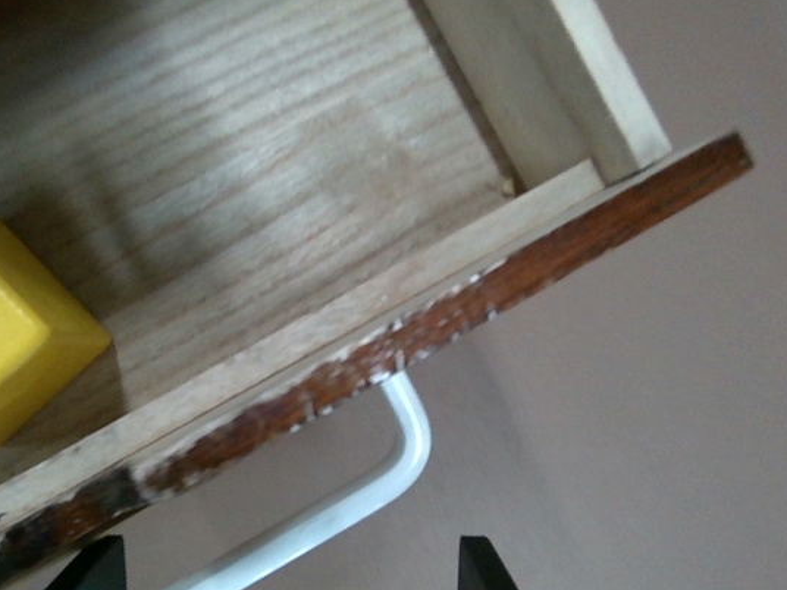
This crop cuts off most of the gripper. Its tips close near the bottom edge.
lateral and vertical end effector move to the white handle at (x=294, y=539) (inches; count right and down as positive): 0.1, -0.6
camera-to-white handle at (x=294, y=539) distance (inches): 5.9
